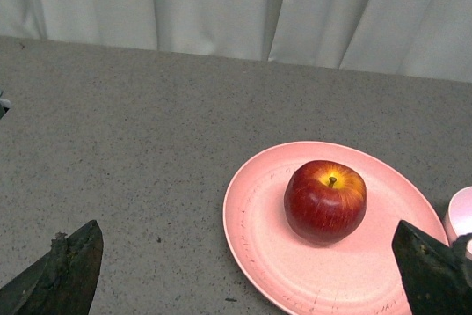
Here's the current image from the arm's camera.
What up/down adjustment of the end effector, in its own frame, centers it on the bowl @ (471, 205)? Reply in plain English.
The up/down offset of the bowl @ (471, 205) from the tool axis, in the tool frame, is 16.0 cm down.
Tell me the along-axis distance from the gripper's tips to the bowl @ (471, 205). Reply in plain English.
The gripper's remaining advance to be level with the bowl @ (471, 205) is 23.2 cm.
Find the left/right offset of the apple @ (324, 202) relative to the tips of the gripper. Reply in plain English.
Centering the tool tip on the apple @ (324, 202) calls for a sideways translation of 9.1 cm to the right.
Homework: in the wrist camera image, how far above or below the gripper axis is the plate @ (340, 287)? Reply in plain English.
From the hand camera's perspective, the plate @ (340, 287) is offset from the gripper centerline by 19.9 cm down.
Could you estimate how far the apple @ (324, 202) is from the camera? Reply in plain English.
The apple @ (324, 202) is at a depth of 31.5 cm.
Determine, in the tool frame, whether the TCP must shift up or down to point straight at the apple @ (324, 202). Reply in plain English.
For pointing at the apple @ (324, 202), the required vertical shift in the end effector's frame is down.
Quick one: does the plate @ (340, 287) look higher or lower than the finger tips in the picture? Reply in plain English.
The plate @ (340, 287) is lower in the picture.
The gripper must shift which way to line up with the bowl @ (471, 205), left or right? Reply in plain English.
For alignment with the bowl @ (471, 205), the direction of travel is right.
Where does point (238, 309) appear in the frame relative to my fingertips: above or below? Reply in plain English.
Point (238, 309) appears below the fingertips in the frame.
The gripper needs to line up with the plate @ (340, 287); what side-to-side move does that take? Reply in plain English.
The lateral offset of the plate @ (340, 287) from the gripper fingertips is 11.3 cm to the right.
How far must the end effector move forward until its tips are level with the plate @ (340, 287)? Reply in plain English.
The approach depth from the fingertips to the plate @ (340, 287) is about 15.4 cm.
